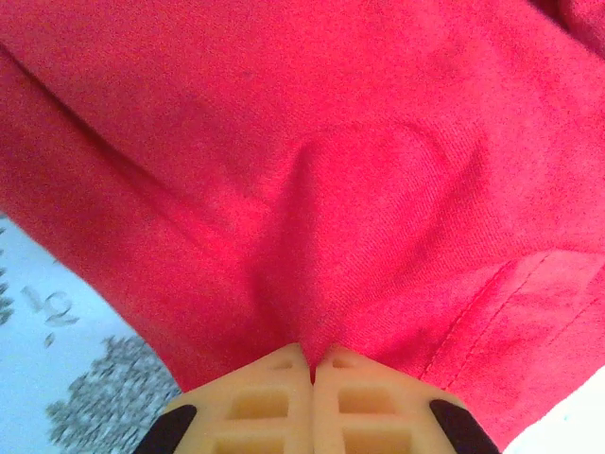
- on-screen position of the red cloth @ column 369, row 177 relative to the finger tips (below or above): above
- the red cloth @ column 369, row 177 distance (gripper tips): 1.9 inches
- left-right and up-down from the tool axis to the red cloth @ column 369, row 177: right by 0.5 inches; up by 1.8 inches
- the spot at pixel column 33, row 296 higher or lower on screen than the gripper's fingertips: higher
